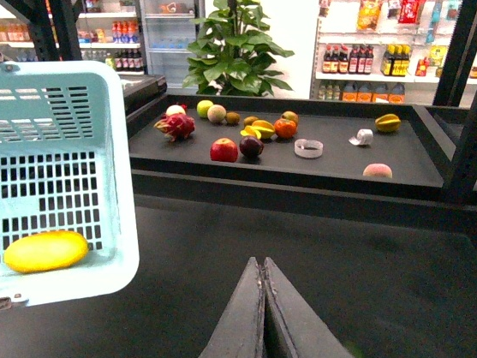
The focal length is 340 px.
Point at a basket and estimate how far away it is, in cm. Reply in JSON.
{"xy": [44, 134], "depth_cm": 53.6}
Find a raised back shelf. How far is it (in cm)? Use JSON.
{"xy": [318, 164], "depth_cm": 114.0}
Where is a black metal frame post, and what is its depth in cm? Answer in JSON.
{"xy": [474, 108], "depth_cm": 71.6}
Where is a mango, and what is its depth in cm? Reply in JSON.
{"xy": [45, 250], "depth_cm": 48.1}
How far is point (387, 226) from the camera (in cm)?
85.1
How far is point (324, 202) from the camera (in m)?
0.865
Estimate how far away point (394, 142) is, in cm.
128.3
